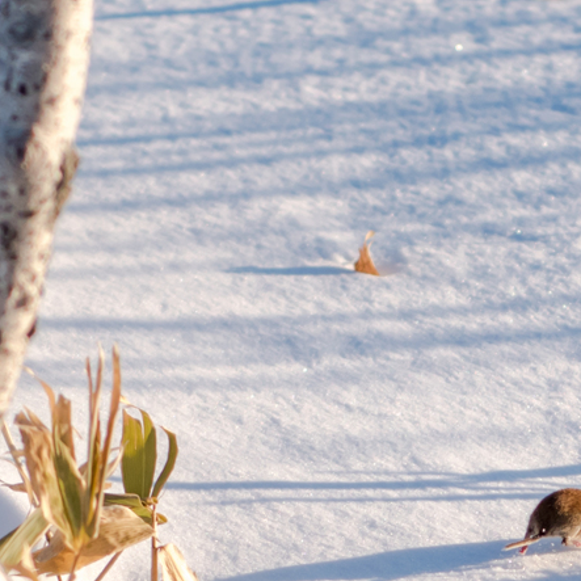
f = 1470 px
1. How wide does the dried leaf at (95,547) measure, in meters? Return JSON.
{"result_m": 0.04}
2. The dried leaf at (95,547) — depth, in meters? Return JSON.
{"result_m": 1.43}
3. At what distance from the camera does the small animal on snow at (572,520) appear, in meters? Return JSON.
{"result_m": 1.64}
